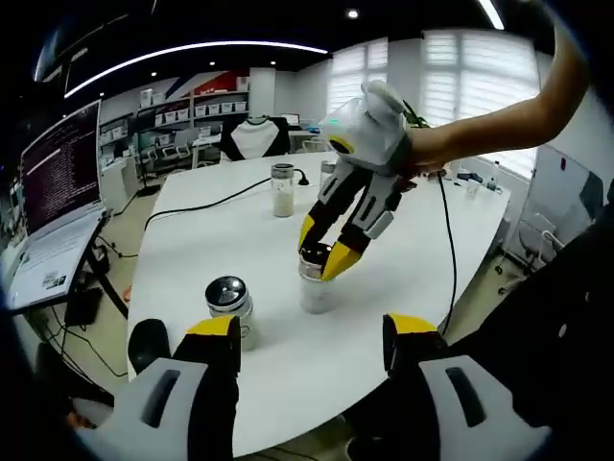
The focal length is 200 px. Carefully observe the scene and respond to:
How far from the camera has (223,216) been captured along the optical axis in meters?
0.491

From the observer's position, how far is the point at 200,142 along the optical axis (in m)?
2.510

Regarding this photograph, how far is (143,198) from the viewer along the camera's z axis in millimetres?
2533

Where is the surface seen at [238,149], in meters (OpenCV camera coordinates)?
(-0.491, -0.516, 1.180)

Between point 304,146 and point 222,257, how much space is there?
2561 mm

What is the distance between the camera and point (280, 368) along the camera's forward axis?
0.612ft

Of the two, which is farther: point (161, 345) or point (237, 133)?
point (237, 133)

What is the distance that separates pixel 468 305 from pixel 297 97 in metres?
5.554

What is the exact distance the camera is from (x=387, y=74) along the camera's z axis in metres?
2.337

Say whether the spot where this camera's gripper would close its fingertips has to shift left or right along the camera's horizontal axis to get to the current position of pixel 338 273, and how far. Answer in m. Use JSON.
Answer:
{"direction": "right", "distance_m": 0.028}

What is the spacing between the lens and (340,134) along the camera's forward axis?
162mm

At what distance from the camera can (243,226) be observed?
0.454m

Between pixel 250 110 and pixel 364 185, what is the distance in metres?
5.017

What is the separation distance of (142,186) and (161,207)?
148.63 inches

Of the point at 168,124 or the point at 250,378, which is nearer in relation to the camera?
the point at 250,378

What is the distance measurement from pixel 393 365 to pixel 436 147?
0.206 metres

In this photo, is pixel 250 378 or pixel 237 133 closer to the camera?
pixel 250 378

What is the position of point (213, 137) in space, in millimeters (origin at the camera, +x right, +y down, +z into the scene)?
(-1675, -1515, 2829)

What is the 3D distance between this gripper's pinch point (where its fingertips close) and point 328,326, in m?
0.142

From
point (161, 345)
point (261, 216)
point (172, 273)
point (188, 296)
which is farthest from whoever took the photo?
point (261, 216)

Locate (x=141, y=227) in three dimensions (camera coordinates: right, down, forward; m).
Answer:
(-2.076, -0.019, 1.774)

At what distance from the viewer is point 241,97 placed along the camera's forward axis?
390.2 cm

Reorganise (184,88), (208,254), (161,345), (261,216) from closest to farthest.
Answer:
(161,345)
(208,254)
(261,216)
(184,88)

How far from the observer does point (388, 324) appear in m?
0.098

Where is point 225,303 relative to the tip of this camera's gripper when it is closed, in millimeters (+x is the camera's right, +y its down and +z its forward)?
(-76, 17, 36)

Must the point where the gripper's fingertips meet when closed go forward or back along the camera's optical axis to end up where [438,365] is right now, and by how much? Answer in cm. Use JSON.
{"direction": "back", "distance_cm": 7.1}

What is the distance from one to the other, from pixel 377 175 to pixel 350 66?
13.438ft
